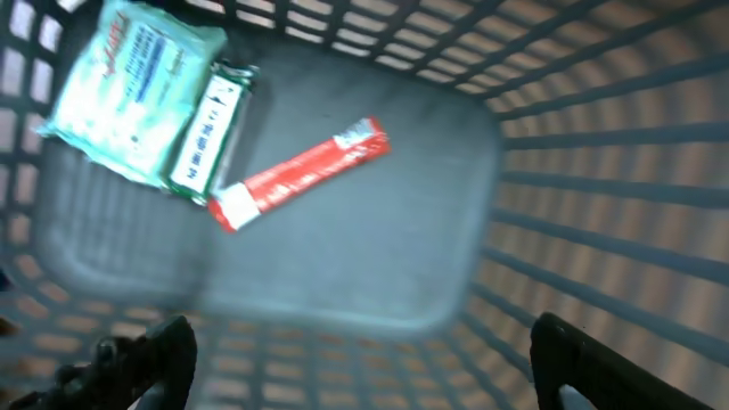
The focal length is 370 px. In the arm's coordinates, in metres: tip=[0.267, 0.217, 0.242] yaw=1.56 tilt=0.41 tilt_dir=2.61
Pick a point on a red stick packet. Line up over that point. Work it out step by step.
Red stick packet: pixel (299, 172)
Spot straight below the gripper: (308, 218)
Gap right in the picture ≈ -0.008 m
Gap up in the picture ≈ 0.039 m
Picture right, in the arm's axes = (cos(yaw), sin(yaw)) = (cos(1.56), sin(1.56)) = (0.011, 1.000)
Picture up, in the arm's axes = (-sin(yaw), cos(yaw)) = (-1.000, 0.011)
Move = gap right · picture right + gap up · picture up = -0.008 · (0.011, 1.000) + 0.039 · (-1.000, 0.011) = (-0.039, -0.008) m
Goal = tip + move = (0.267, 0.217) + (-0.039, -0.008) = (0.228, 0.209) m
Length of the move = √((-0.039)² + (-0.008)²) = 0.040 m
Lined up before the move (within 0.02 m)? 0.040 ≥ 0.02, so no
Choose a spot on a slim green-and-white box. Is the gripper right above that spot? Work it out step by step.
Slim green-and-white box: pixel (210, 130)
Spot straight below the gripper: (308, 218)
Gap right in the picture ≈ -0.072 m
Gap up in the picture ≈ 0.069 m
Picture right, in the arm's axes = (cos(yaw), sin(yaw)) = (cos(1.56), sin(1.56)) = (0.011, 1.000)
Picture up, in the arm's axes = (-sin(yaw), cos(yaw)) = (-1.000, 0.011)
Move = gap right · picture right + gap up · picture up = -0.072 · (0.011, 1.000) + 0.069 · (-1.000, 0.011) = (-0.070, -0.071) m
Goal = tip + move = (0.267, 0.217) + (-0.070, -0.071) = (0.197, 0.146) m
Length of the move = √((-0.070)² + (-0.071)²) = 0.100 m
Lined up (within 0.02 m)? 0.100 ≥ 0.02, so no
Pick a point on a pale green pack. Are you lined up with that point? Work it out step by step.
Pale green pack: pixel (134, 88)
Spot straight below the gripper: (308, 218)
Gap right in the picture ≈ -0.122 m
Gap up in the picture ≈ 0.098 m
Picture right, in the arm's axes = (cos(yaw), sin(yaw)) = (cos(1.56), sin(1.56)) = (0.011, 1.000)
Picture up, in the arm's axes = (-sin(yaw), cos(yaw)) = (-1.000, 0.011)
Move = gap right · picture right + gap up · picture up = -0.122 · (0.011, 1.000) + 0.098 · (-1.000, 0.011) = (-0.099, -0.121) m
Goal = tip + move = (0.267, 0.217) + (-0.099, -0.121) = (0.168, 0.096) m
Length of the move = √((-0.099)² + (-0.121)²) = 0.156 m
Lined up (within 0.02 m)? 0.156 ≥ 0.02, so no
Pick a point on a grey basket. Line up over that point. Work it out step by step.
Grey basket: pixel (592, 171)
Spot straight below the gripper: (308, 218)
Gap right in the picture ≈ 0.178 m
Gap up in the picture ≈ 0.042 m
Picture right, in the arm's axes = (cos(yaw), sin(yaw)) = (cos(1.56), sin(1.56)) = (0.011, 1.000)
Picture up, in the arm's axes = (-sin(yaw), cos(yaw)) = (-1.000, 0.011)
Move = gap right · picture right + gap up · picture up = 0.178 · (0.011, 1.000) + 0.042 · (-1.000, 0.011) = (-0.040, 0.178) m
Goal = tip + move = (0.267, 0.217) + (-0.040, 0.178) = (0.227, 0.395) m
Length of the move = √((-0.040)² + 0.178²) = 0.182 m
Lined up before the move (within 0.02 m)? 0.182 ≥ 0.02, so no
